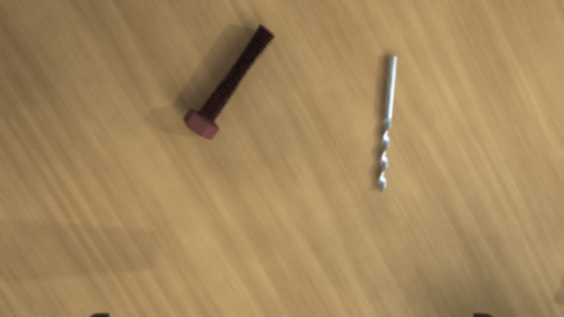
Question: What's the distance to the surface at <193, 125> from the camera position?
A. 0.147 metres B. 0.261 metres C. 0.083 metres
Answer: A

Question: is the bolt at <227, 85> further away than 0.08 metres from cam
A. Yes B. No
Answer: A

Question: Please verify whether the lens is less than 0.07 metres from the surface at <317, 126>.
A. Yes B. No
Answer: B

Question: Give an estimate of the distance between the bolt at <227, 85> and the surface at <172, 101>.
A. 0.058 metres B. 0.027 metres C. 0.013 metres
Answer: B

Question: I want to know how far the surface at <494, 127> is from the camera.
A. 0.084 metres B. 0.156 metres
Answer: B

